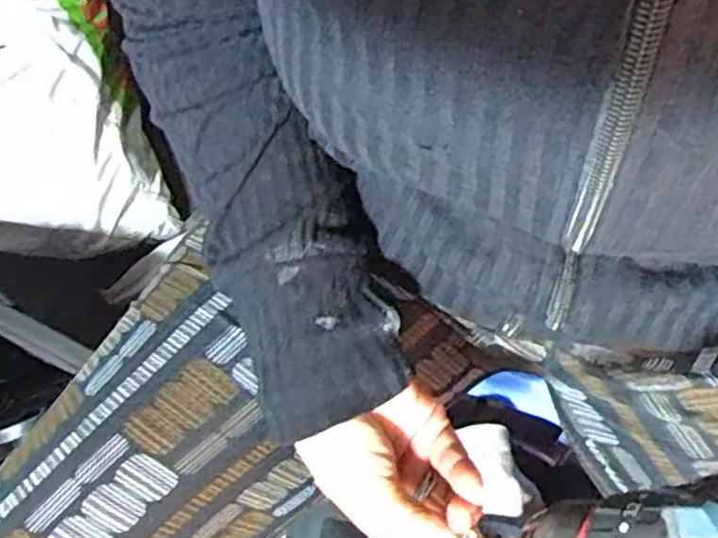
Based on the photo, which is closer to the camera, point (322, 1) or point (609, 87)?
point (609, 87)

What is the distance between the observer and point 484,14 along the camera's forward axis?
17.9 centimetres

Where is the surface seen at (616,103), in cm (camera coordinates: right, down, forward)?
(6.3, -4.1, 17.8)

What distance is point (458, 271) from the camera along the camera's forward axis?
31.1 centimetres

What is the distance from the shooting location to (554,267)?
0.948 ft

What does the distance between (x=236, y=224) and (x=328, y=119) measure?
0.260 ft

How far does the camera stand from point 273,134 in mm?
358

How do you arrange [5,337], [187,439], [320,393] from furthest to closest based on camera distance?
[5,337]
[187,439]
[320,393]

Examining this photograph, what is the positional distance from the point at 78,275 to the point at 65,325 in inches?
2.30

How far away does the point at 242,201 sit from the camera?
1.170ft

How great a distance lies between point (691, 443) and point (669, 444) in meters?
0.013

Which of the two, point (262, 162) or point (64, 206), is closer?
point (262, 162)

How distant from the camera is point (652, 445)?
1.409 ft

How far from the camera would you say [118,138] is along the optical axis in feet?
2.545

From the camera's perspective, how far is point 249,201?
356 mm

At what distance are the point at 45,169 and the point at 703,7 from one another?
70.4 centimetres

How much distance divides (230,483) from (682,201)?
280 mm

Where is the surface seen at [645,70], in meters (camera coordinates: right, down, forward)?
(0.067, -0.047, 0.170)

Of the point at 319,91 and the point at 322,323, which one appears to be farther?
the point at 322,323

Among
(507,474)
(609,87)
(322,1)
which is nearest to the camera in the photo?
(609,87)

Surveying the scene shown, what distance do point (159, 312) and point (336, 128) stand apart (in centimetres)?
17.3

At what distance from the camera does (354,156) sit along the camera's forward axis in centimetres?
33.3

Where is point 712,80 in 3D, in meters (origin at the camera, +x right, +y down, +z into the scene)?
(0.082, -0.044, 0.167)
